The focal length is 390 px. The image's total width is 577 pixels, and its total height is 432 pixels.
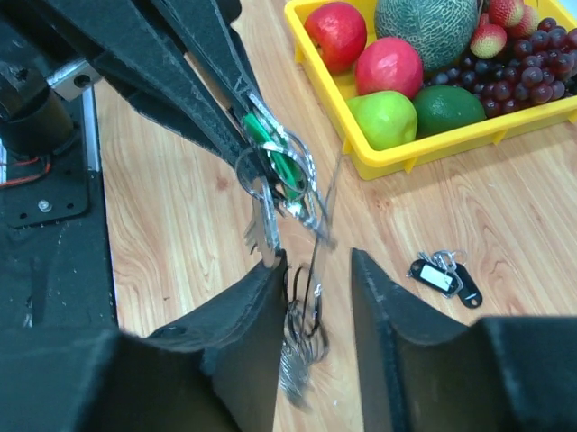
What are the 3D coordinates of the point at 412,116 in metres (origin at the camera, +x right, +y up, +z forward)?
(0.128, 0.102, 0.386)

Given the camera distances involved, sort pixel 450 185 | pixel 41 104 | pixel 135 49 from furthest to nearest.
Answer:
pixel 450 185 → pixel 41 104 → pixel 135 49

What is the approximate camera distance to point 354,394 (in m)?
0.325

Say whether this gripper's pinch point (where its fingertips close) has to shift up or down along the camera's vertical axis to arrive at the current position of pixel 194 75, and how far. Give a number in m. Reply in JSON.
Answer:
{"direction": "up", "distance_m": 0.057}

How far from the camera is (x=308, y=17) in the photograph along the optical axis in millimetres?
455

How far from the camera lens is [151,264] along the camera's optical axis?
372 millimetres

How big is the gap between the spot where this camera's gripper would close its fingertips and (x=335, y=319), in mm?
222

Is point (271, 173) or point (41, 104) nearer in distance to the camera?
point (271, 173)

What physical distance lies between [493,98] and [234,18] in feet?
1.185

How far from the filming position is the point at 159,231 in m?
0.387

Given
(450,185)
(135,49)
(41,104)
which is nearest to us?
(135,49)

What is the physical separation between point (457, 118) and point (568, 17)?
0.259 m

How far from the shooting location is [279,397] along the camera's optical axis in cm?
32.4

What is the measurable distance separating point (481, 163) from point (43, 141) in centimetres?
46.5

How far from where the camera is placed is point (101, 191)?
15.96 inches

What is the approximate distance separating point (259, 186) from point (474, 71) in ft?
1.409

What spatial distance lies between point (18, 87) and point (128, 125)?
131mm

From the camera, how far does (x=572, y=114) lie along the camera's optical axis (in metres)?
0.452

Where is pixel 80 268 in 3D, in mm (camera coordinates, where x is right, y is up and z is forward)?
(-187, -48, 365)

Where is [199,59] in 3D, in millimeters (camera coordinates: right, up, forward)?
(-24, 43, 109)

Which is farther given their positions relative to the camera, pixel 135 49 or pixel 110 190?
pixel 110 190

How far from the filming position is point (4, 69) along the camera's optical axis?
0.306 m

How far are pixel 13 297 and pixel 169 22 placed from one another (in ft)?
1.112

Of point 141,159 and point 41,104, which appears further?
point 141,159

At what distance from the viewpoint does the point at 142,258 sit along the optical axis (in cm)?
37.4

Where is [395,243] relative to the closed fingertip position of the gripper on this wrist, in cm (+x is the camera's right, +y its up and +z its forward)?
(10.3, -1.1, 24.0)

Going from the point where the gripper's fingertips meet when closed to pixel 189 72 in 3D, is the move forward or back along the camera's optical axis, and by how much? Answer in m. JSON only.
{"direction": "back", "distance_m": 0.040}
